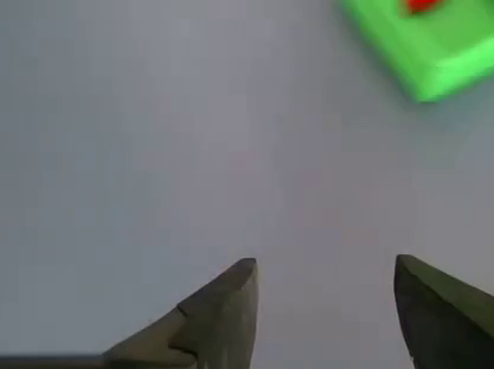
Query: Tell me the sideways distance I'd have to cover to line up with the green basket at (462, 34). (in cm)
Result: It comes to 12.2 cm to the right.
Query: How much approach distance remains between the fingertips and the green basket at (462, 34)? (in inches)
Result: Close to 8.6 in.
